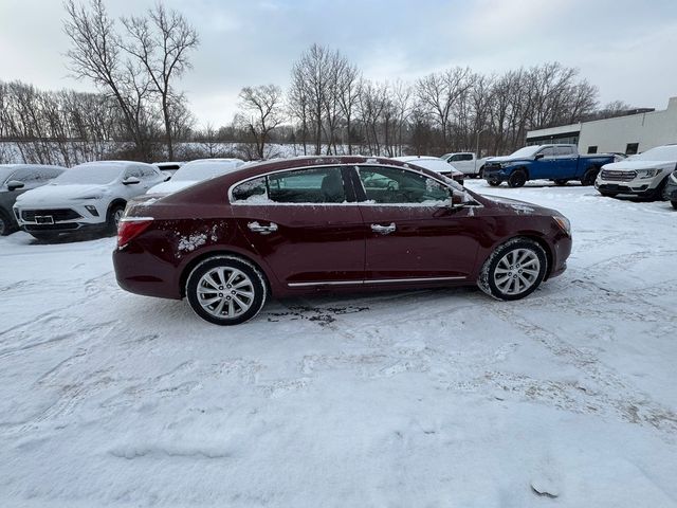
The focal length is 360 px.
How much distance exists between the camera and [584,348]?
114 inches

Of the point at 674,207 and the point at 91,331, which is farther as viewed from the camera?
the point at 674,207

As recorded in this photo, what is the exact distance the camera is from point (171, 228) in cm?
322

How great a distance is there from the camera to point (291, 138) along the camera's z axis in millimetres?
50875

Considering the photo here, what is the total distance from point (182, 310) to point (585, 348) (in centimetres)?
374

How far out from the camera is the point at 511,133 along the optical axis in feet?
180

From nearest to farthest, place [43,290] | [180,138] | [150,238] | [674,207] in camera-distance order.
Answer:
[150,238] → [43,290] → [674,207] → [180,138]

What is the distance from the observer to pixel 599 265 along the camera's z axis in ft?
16.1

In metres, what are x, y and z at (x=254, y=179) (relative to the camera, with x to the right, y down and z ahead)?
(-0.80, -0.71, 3.40)

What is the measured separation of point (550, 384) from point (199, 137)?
153ft

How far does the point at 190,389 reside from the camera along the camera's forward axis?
2.51 m

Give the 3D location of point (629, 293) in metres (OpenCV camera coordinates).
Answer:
(3.20, 0.44, 3.94)

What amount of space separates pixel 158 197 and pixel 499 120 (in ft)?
196

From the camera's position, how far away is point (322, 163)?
351 centimetres

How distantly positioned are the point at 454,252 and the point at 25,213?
790 centimetres

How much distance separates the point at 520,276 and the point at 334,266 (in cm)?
202

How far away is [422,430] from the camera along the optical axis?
6.90 ft

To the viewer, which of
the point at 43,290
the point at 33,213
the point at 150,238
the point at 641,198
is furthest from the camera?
the point at 641,198

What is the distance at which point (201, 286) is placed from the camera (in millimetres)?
3334

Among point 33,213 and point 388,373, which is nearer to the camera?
point 388,373

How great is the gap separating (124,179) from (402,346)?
7.93 meters

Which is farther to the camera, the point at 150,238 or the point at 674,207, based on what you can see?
the point at 674,207

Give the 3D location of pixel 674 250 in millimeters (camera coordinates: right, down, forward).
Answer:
(5142, -57, 5492)
